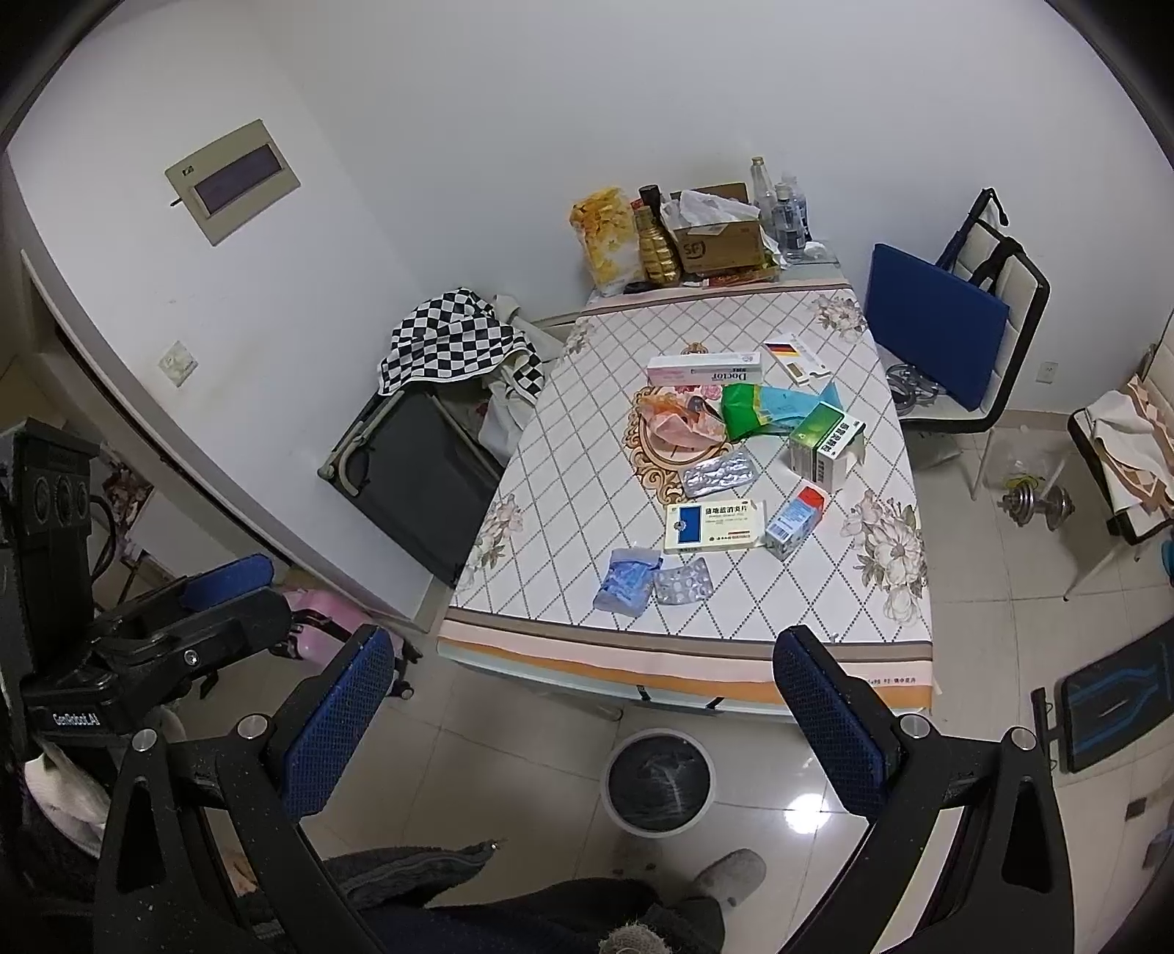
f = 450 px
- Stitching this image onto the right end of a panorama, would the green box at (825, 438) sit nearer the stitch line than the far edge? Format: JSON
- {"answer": "no"}
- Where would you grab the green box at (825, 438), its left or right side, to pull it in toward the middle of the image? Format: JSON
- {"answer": "left"}
